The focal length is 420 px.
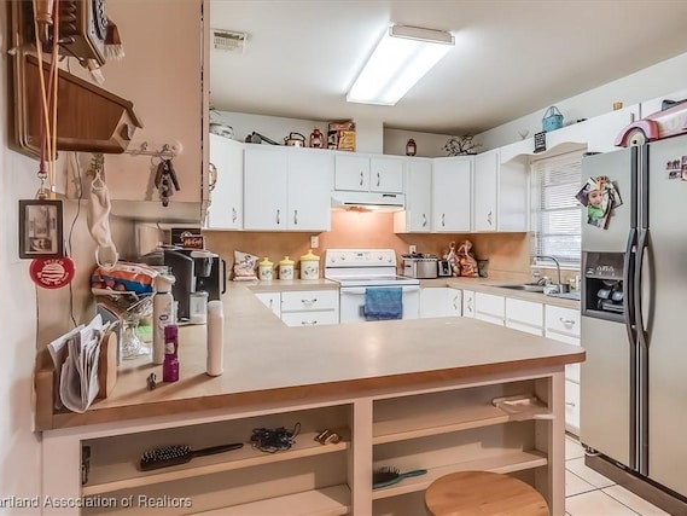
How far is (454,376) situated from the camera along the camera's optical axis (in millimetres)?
1196

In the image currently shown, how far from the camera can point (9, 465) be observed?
769 millimetres

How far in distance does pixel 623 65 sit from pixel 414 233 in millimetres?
2344

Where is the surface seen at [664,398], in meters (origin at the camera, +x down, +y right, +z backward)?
(0.69, 1.59, -2.04)

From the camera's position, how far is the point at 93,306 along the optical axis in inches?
55.0

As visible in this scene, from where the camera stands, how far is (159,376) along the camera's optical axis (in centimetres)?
111

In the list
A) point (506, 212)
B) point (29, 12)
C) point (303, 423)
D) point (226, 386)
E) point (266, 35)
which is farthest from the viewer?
point (506, 212)

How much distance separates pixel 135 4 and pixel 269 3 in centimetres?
122

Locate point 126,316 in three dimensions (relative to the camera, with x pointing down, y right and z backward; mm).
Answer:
(177, -661, -1320)

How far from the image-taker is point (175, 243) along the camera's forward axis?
3.15 meters

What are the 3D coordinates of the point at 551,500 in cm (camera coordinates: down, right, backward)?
(81, 69, -139)

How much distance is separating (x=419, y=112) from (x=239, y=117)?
1680 millimetres

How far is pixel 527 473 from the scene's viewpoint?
1.52m

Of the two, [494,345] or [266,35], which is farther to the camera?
[266,35]

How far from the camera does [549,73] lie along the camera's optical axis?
298 cm

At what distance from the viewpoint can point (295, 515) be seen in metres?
1.14

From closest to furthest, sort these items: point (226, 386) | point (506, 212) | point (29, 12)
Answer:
point (29, 12), point (226, 386), point (506, 212)

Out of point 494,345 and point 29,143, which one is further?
point 494,345

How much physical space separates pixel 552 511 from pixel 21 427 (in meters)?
1.52

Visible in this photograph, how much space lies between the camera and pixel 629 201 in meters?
2.22

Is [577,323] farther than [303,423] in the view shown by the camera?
Yes

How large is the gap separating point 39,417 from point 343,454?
777 millimetres

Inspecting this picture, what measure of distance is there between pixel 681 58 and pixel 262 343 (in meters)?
3.13
